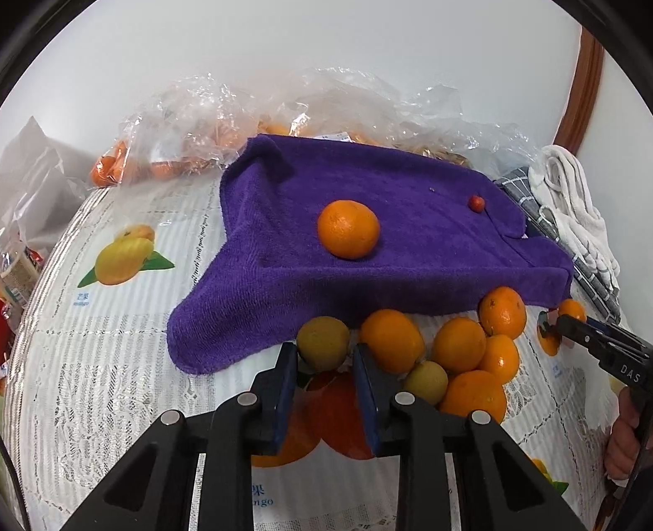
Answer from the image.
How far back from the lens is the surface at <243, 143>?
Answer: Approx. 9.5in
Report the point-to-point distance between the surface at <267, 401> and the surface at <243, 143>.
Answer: Approx. 9.9in
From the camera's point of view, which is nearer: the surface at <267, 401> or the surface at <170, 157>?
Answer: The surface at <267, 401>
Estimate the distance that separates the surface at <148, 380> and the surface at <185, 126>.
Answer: Approx. 9.9in
